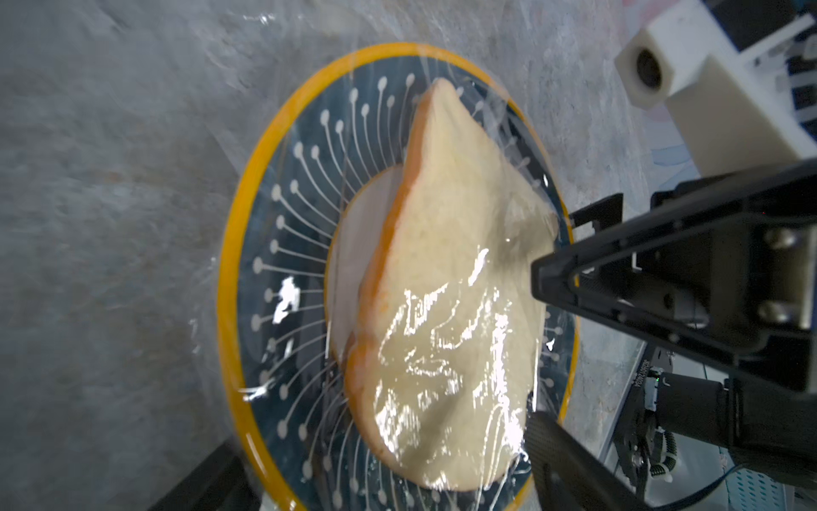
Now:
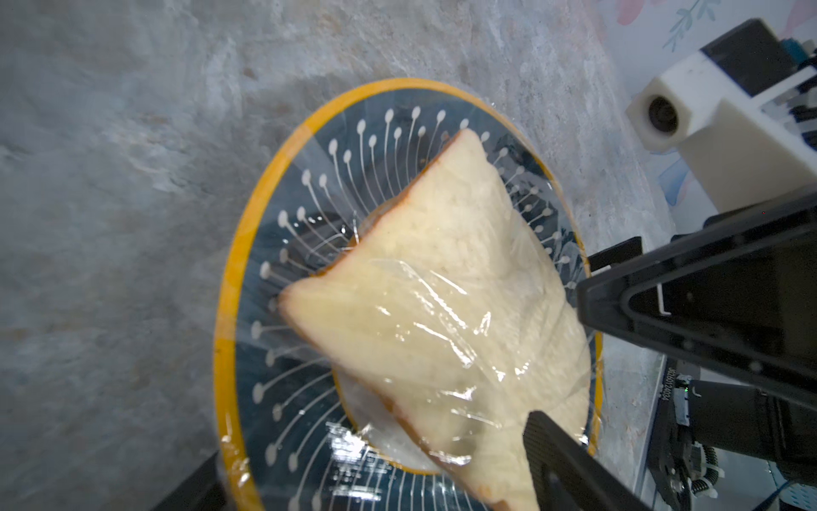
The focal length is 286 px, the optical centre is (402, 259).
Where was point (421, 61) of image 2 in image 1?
[455, 25]
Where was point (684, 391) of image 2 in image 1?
[655, 380]
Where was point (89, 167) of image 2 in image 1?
[176, 51]
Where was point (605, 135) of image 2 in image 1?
[614, 134]
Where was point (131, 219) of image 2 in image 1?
[205, 104]
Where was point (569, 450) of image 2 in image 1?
on the gripper
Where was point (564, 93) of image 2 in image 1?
[581, 85]
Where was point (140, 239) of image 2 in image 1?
[211, 123]
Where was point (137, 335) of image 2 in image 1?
[203, 202]
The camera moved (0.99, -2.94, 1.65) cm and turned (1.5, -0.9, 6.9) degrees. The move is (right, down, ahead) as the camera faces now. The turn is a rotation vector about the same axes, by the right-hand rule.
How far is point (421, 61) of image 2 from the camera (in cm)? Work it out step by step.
In image 1: (455, 25)
Lens distortion: small, but non-square pixels can throw off triangulation
Depth by eye ~ 17.8 cm
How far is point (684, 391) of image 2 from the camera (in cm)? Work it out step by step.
In image 1: (655, 380)
Lens distortion: small, but non-square pixels can throw off triangulation
Depth by eye ~ 31.3 cm
